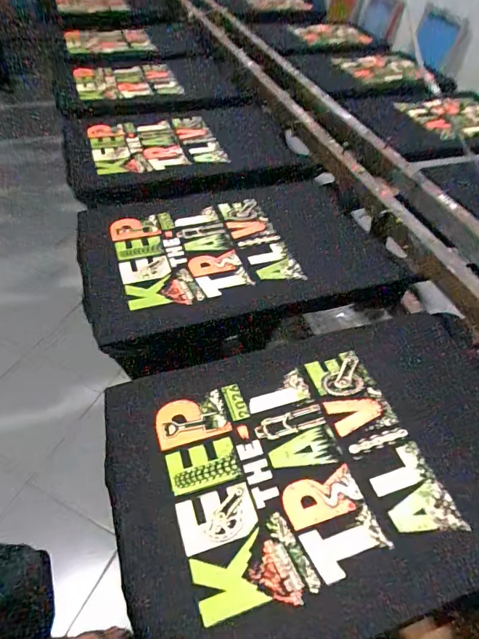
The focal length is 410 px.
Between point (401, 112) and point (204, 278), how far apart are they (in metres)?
0.999

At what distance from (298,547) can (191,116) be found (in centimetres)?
101.0

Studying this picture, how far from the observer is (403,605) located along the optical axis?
1.539 ft

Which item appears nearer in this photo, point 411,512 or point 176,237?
point 411,512

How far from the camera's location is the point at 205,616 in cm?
45.0

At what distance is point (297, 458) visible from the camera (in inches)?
22.55

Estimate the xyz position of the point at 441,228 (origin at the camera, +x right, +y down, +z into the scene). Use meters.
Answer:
(0.426, -0.192, 0.866)

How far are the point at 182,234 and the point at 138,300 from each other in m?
0.199

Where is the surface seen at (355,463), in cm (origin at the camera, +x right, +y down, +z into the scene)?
(16.3, 20.1, 57.5)

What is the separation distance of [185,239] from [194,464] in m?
0.471

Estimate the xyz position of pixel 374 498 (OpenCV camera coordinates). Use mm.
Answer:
(177, 236, 542)

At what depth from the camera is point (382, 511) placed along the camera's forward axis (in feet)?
1.741

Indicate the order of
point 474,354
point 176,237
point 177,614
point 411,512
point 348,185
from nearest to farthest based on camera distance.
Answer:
1. point 177,614
2. point 411,512
3. point 474,354
4. point 176,237
5. point 348,185

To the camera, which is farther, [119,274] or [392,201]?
[392,201]

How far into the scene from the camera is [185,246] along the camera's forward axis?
0.841 metres

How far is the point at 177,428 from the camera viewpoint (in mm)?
590

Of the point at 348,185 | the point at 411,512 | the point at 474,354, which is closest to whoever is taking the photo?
the point at 411,512

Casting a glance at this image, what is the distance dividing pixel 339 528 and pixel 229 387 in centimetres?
24.4

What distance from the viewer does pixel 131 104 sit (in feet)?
3.632

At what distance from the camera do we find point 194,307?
0.752 metres

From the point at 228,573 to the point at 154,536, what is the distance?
0.319 ft

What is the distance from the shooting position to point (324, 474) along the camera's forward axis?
22.06 inches
